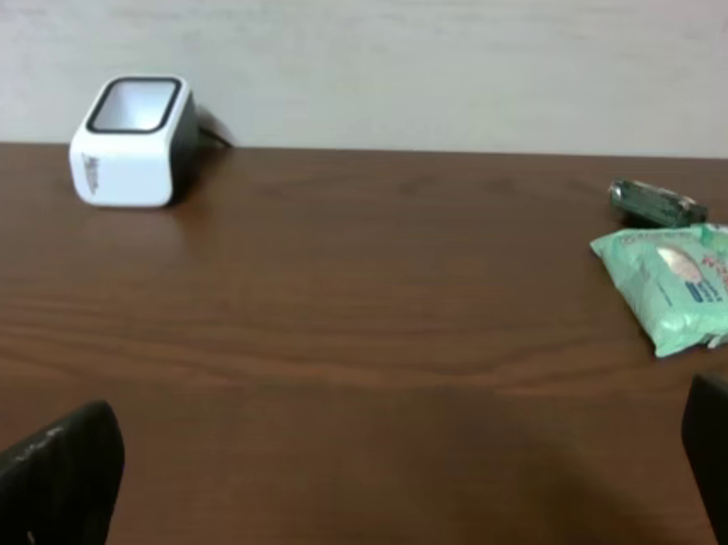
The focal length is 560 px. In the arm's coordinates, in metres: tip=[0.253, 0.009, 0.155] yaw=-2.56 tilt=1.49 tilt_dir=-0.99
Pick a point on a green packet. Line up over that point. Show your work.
Green packet: at (692, 304)
Spot straight below the gripper: below the picture
Offset right in the picture ≈ 0.192 m
Offset up in the picture ≈ 0.214 m
Picture right, in the arm's axes = (cos(yaw), sin(yaw)) = (cos(-2.56), sin(-2.56)) = (-0.836, -0.549)
Picture up, in the arm's axes = (-sin(yaw), cos(yaw)) = (0.549, -0.836)
Move = offset right × picture right + offset up × picture up = 0.192 × (-0.836, -0.549) + 0.214 × (0.549, -0.836) = (-0.043, -0.284) m
Goal = tip + move = (0.253, 0.009) + (-0.043, -0.284) = (0.210, -0.275) m
Distance to move = √((-0.043)² + (-0.284)²) = 0.287 m
Lined up to begin with (within 0.02 m)? 0.287 ≥ 0.02, so no
